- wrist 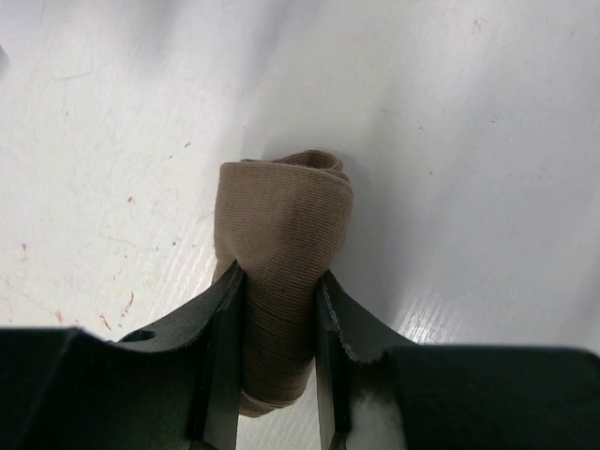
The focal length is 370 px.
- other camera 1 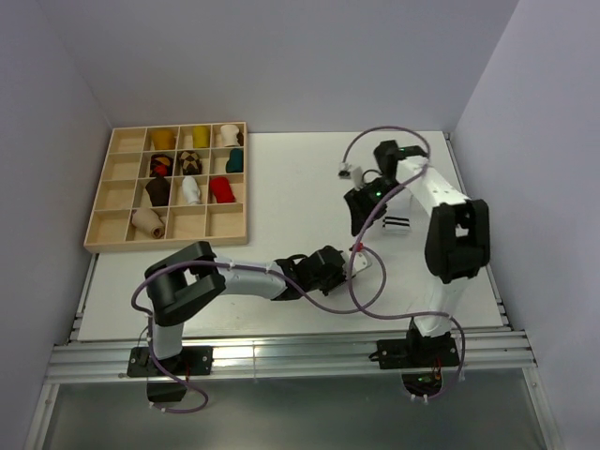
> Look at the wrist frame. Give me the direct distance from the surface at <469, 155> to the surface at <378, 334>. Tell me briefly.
I get 4.1 in.
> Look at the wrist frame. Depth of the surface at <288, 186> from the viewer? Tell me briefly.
4.8 in or so.
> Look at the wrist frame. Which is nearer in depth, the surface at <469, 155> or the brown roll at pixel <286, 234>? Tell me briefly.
The brown roll at pixel <286, 234> is closer to the camera.
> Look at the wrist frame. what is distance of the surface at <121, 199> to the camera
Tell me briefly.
That's 7.0 in.
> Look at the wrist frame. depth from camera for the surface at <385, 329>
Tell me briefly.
Its depth is about 3.3 in.
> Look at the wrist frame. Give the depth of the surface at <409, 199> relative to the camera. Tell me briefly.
6.1 in, roughly.
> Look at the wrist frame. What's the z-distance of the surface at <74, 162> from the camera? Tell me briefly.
7.2 in from the camera.
